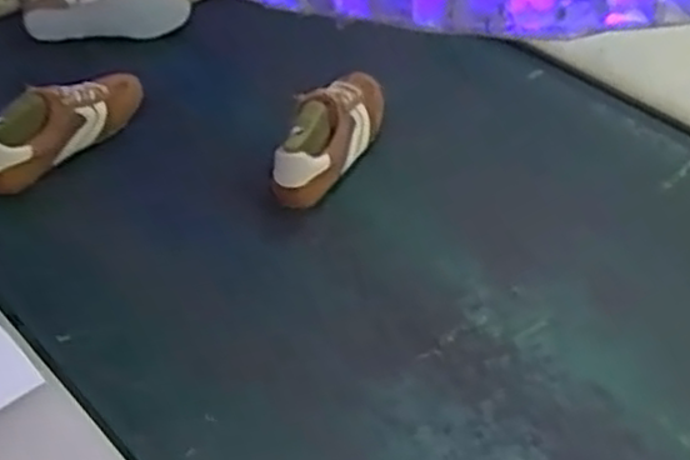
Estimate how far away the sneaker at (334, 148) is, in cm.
113.0
